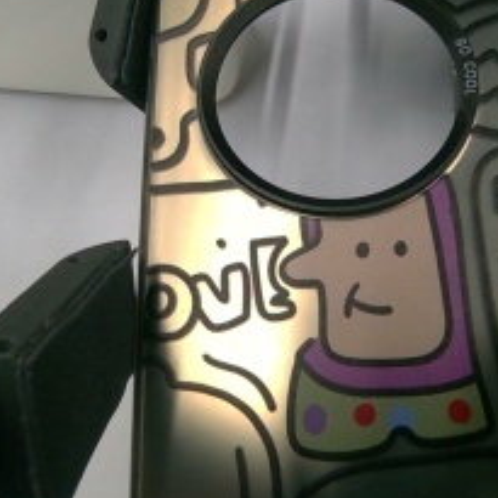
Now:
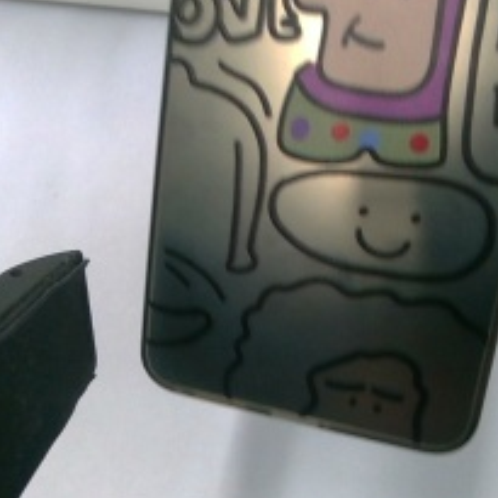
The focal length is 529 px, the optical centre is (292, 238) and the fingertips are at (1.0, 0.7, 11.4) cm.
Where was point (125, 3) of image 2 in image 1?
[63, 90]
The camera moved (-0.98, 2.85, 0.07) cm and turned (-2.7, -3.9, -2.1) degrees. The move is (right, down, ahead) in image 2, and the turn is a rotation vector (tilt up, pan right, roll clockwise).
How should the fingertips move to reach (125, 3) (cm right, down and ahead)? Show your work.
In image 1: (63, 90)
Lens distortion: small
Without the rotation = (63, 90) rotated by (2.7, 3.9, 2.1) degrees = (108, 59)
Parallax in y = 59 - 3 = 56 px
Pixels from centre = 59 - 238 = -179 px
Depth = (focal length × move down - pixels from centre × move ahead) / parallax = (529 × 2.85 - (-179) × 0.07) / 56 = (1507.65 - (-12.53)) / 56 = 1520.18 / 56 = 27.1 cm
Right of the camera = (x - centre x) × depth / focal length = (125 - 292) × 27.1 / 529 = -8.6 cm
Down from the camera = (y - centre y) × depth / focal length = (3 - 238) × 27.1 / 529 = -12.0 cm
Offset = (right, down, depth) - fingertips = (-8.6, -12.0, 27.1) - (1.0, 0.7, 11.4) = (-9.6, -12.7, 15.7) cm
Between the fingers? no
